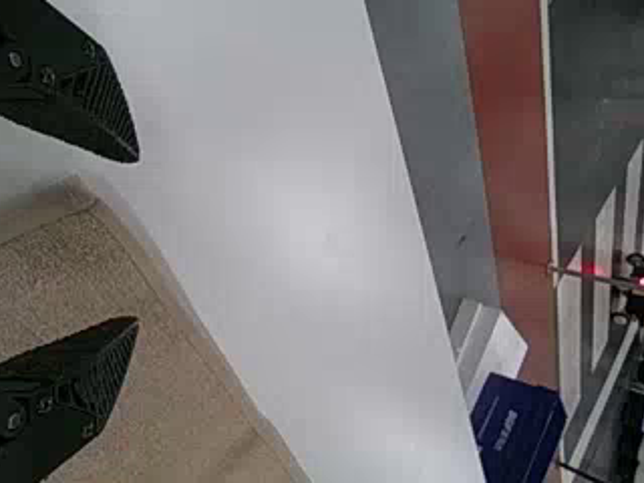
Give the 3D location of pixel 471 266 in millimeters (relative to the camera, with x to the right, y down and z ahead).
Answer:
(806, 136, 2400)

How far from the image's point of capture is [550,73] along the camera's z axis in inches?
106.32

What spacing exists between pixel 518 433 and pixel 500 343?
0.436m

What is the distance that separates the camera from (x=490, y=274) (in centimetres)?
259.1

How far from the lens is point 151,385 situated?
0.249 metres

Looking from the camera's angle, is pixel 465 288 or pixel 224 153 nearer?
pixel 224 153

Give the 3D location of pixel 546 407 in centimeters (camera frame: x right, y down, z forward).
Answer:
(103.0, 76.5, 205.3)

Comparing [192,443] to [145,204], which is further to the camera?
[192,443]

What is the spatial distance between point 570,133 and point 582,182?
574mm

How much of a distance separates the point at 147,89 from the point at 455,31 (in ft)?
6.509

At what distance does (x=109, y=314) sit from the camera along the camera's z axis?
0.222 meters

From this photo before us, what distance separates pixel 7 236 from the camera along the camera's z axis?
0.602 ft

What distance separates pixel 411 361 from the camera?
0.465 meters

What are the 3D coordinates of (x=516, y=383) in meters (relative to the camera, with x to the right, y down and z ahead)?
(0.940, 0.690, 2.162)

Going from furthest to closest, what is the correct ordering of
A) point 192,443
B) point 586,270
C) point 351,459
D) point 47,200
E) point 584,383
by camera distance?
point 584,383, point 586,270, point 351,459, point 192,443, point 47,200

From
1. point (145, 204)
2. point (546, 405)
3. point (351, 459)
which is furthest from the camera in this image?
point (546, 405)

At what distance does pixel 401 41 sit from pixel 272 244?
1.579 m

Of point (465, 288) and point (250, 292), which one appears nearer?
point (250, 292)

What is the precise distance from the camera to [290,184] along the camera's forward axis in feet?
0.976

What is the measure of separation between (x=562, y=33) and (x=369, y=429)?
3.083m

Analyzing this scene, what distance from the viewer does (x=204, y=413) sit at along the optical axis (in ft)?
0.919

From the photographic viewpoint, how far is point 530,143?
105.72 inches

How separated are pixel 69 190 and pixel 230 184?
9.0 centimetres
